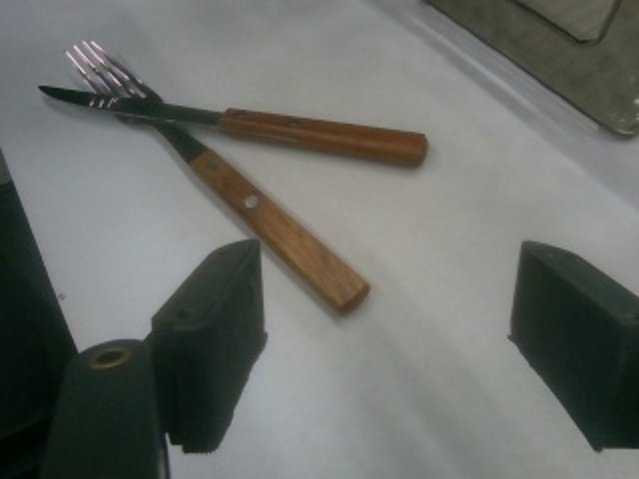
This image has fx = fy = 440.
the fork at (274, 234) distance from lens (m) ... 0.175
lens-to-pixel (170, 108) distance (m) ... 0.218
pixel (504, 254)–pixel (562, 184) distance (m) ... 0.046
distance from camera to pixel (348, 242) (m) ... 0.182
